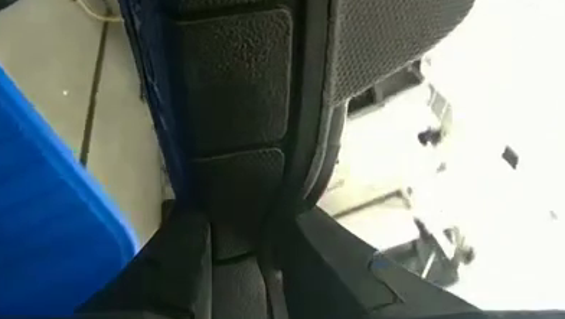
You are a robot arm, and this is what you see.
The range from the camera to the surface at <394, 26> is 8.6 cm.
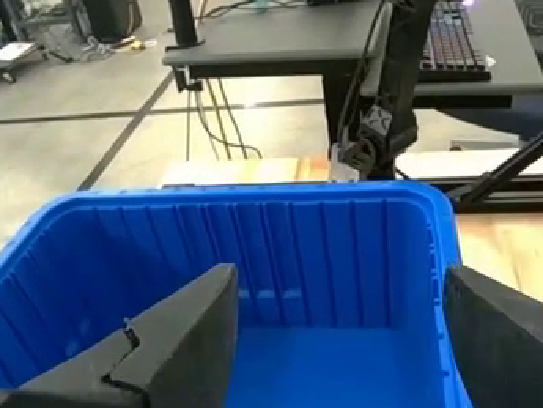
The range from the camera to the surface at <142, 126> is 309.8 cm.
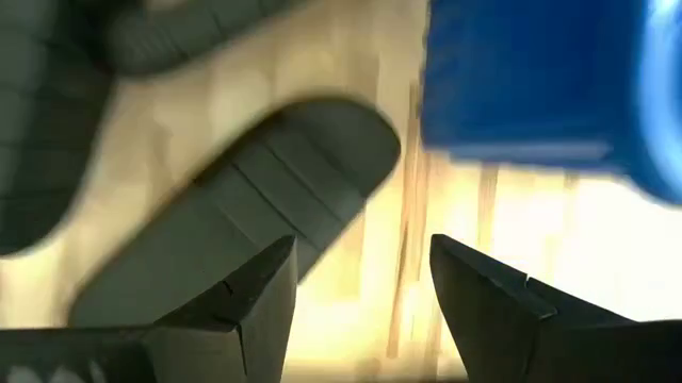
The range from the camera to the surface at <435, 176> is 31.8 cm.
